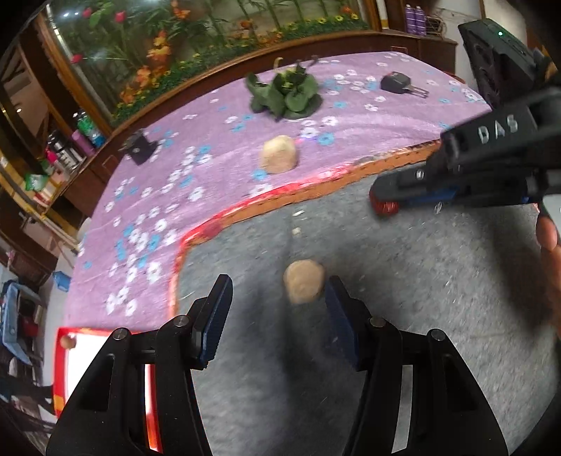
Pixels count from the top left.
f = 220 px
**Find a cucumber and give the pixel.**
I can't find the cucumber in this picture.

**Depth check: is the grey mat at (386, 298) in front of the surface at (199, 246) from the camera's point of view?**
Yes.

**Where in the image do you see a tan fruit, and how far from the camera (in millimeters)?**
(303, 286), 148 millimeters

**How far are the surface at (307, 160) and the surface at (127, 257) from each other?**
265 millimeters.

